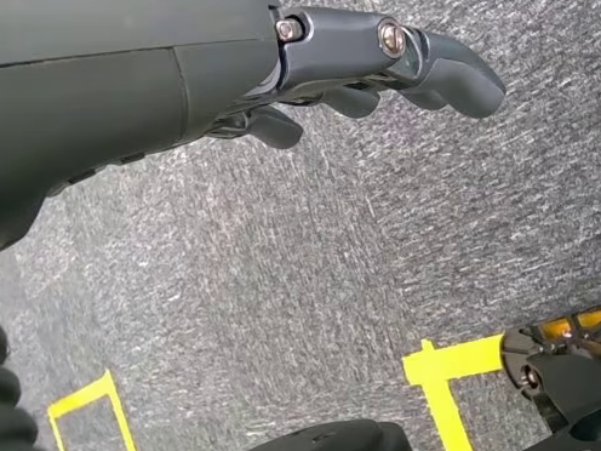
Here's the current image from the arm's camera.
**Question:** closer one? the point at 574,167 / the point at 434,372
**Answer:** The point at 574,167 is nearer.

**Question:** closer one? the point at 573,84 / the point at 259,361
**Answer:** The point at 573,84 is nearer.

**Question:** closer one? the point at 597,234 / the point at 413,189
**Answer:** The point at 597,234 is nearer.

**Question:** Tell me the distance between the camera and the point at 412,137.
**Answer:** The camera is 727mm from the point at 412,137.

